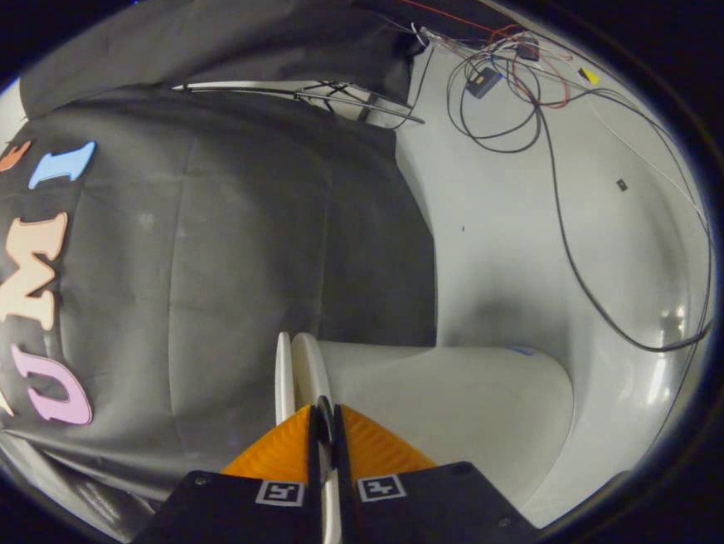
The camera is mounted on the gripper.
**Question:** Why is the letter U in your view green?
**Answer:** It isn't green; the U is purple.

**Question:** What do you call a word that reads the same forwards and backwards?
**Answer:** A palindrome.

**Question:** Give me the depth of the point at (x=221, y=274).
**Answer:** Roughly 0.448 m.

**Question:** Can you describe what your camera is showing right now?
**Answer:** My gripper with orange fingers is by a pale, rounded object, with black cloth and colourful letters on the left and tangled cables on a pale surface at the upper right.

**Question:** Is the point at (x=518, y=232) at less than 0.6 m from the camera? (yes/no)
**Answer:** Yes.

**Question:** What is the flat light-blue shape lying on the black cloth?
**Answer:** A letter I.

